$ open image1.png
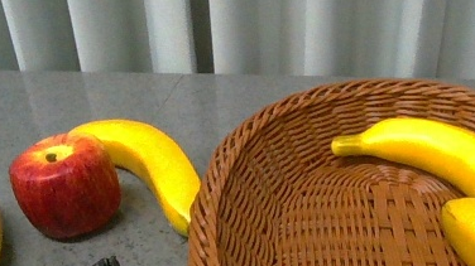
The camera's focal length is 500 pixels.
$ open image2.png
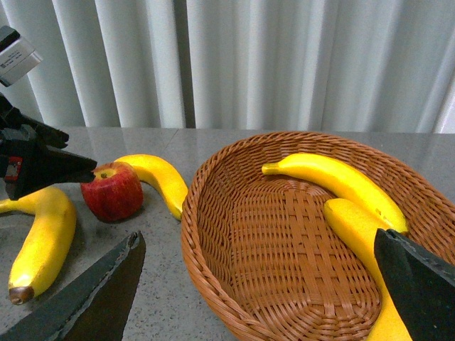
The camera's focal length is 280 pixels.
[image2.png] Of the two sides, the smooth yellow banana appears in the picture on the left.
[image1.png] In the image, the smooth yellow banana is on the right.
